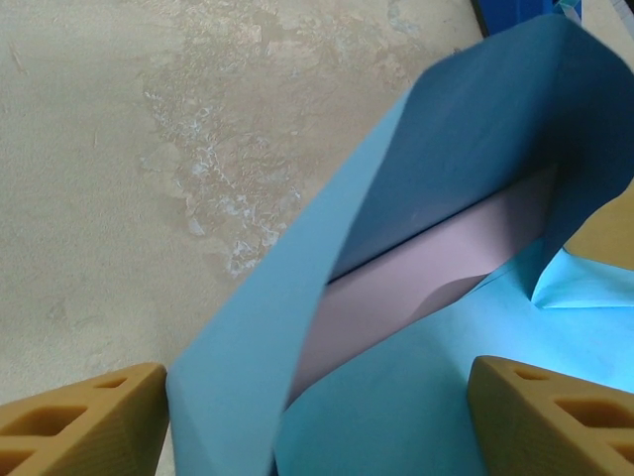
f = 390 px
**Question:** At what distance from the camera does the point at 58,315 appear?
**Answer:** Roughly 19.6 cm from the viewpoint.

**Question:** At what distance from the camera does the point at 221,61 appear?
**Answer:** Roughly 27.4 cm from the viewpoint.

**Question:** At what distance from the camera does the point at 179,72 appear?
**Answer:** Roughly 26.0 cm from the viewpoint.

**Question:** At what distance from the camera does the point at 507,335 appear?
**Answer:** Roughly 11.0 cm from the viewpoint.

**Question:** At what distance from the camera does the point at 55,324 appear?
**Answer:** Roughly 19.4 cm from the viewpoint.

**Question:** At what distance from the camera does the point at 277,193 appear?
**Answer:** Roughly 25.9 cm from the viewpoint.

